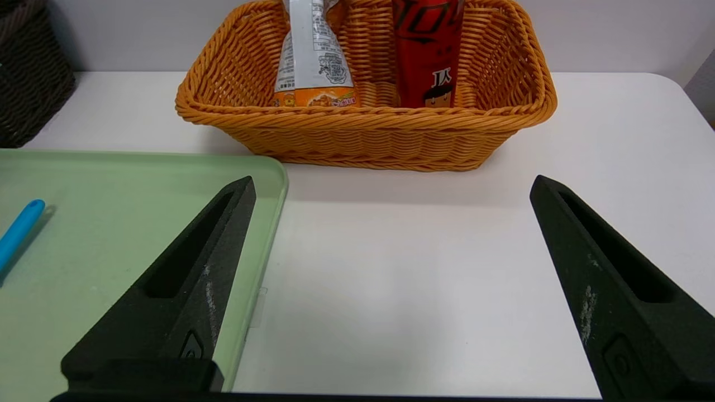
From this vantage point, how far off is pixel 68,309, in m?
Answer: 0.268 metres
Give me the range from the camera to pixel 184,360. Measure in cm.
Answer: 6.3 centimetres
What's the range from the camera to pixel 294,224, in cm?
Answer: 31.2 centimetres
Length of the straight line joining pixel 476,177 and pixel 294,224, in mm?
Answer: 171 millimetres
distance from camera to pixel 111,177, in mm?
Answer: 353 millimetres
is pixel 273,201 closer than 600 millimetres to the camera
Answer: yes
